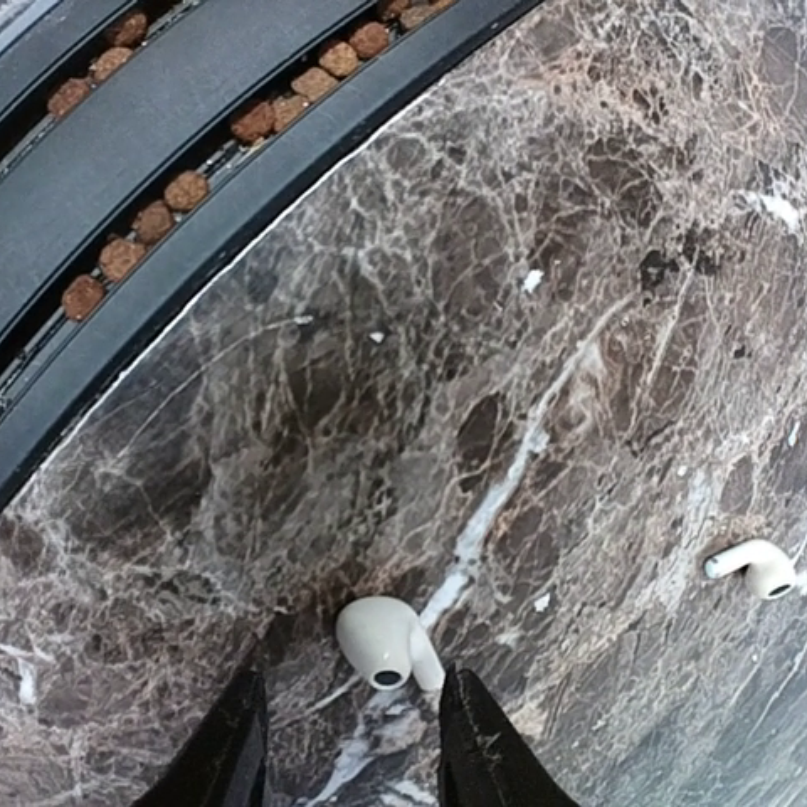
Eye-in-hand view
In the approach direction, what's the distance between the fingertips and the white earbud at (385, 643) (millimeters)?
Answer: 8 mm
